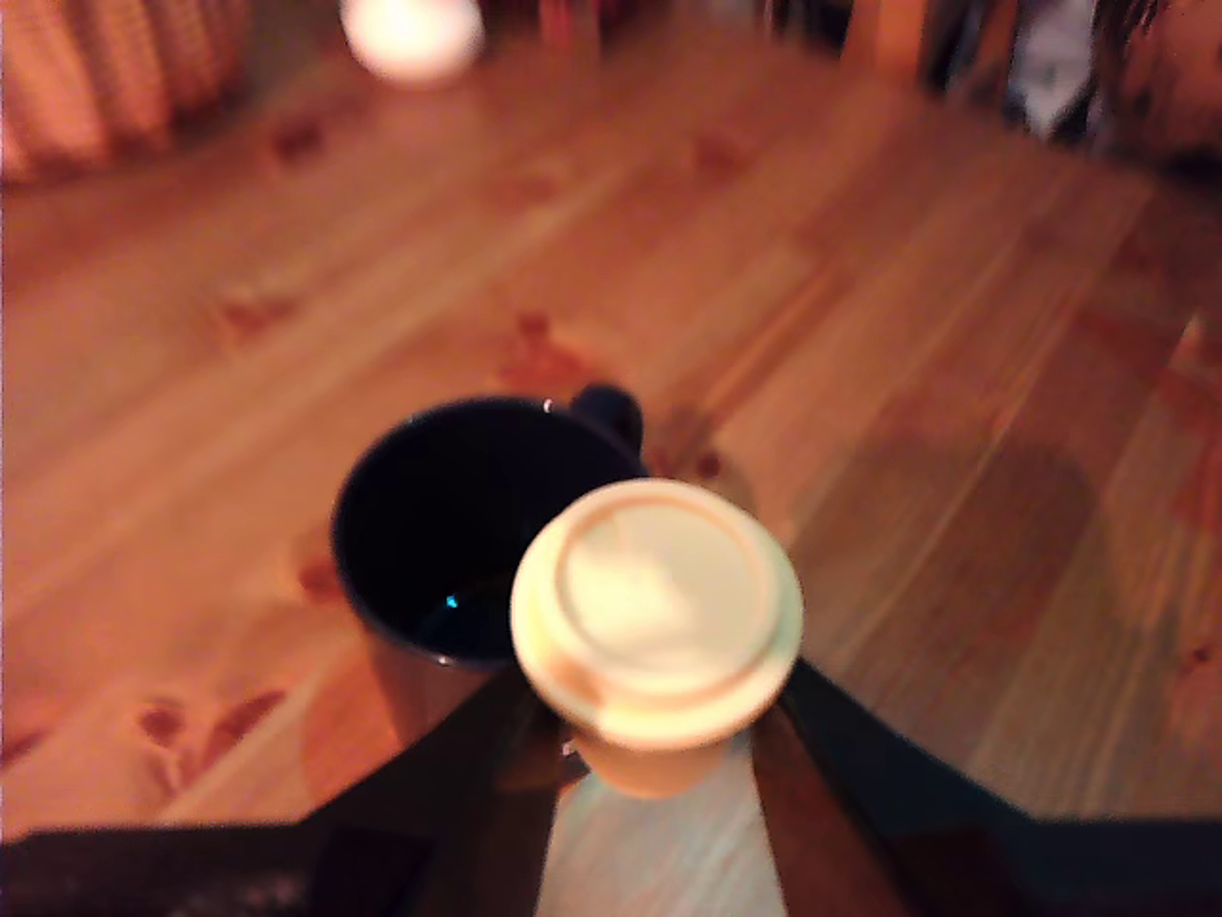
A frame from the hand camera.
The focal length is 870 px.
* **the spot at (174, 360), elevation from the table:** 0.0 centimetres
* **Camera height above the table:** 27.5 centimetres
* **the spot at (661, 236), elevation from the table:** 0.0 centimetres
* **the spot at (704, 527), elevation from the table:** 18.2 centimetres
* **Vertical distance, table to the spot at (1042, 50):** 3.4 centimetres
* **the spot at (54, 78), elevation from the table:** 5.4 centimetres
